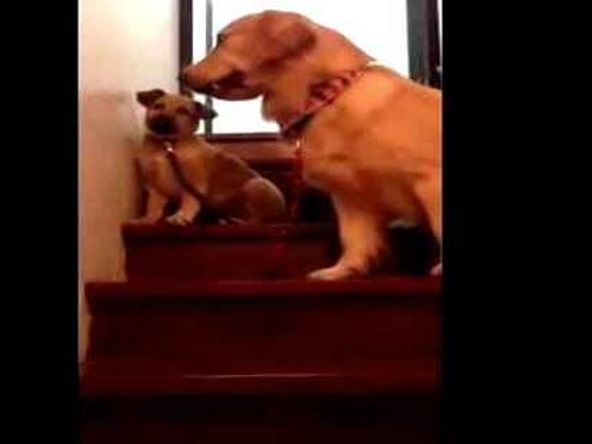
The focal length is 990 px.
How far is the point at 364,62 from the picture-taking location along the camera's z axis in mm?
2014

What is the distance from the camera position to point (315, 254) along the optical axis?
2118 mm

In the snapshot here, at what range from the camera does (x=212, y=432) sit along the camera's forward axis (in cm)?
152

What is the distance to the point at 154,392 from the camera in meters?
1.50

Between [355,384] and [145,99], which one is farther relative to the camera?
[145,99]

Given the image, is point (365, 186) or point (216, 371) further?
point (365, 186)

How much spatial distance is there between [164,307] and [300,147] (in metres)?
0.48

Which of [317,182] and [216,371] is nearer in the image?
[216,371]

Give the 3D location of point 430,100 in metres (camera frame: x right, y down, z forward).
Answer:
(0.26, -0.24, 1.96)

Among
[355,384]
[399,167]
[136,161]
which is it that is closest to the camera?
[355,384]

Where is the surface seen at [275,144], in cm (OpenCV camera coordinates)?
(-6, -22, 286)

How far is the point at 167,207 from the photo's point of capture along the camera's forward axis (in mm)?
2232

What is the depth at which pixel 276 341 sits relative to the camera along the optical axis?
5.69 feet

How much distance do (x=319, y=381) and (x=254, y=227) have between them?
65 centimetres

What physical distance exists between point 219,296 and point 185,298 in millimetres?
61

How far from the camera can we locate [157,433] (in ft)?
5.01

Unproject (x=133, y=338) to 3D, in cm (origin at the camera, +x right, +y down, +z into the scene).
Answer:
(-29, 21, 176)

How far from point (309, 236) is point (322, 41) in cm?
41

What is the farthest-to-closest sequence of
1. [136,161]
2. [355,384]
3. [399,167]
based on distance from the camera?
1. [136,161]
2. [399,167]
3. [355,384]

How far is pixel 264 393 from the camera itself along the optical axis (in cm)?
151

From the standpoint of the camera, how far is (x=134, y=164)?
225cm

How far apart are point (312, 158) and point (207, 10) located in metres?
1.32

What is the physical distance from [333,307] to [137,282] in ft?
1.20
